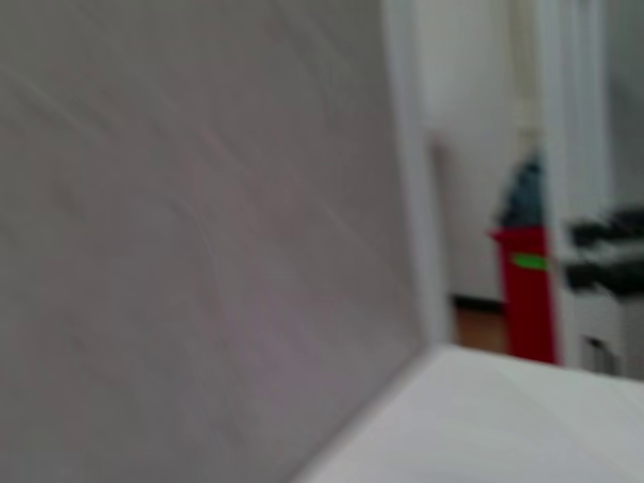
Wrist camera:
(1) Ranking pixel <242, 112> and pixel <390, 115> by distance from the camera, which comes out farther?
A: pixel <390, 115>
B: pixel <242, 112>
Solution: A
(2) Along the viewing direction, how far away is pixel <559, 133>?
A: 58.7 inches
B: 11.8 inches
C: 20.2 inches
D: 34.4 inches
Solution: A
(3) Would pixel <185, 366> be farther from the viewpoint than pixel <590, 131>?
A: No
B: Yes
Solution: A
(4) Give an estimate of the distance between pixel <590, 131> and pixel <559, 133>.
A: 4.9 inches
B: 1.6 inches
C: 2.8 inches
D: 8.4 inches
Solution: C
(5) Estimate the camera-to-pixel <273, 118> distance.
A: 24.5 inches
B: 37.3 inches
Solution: A
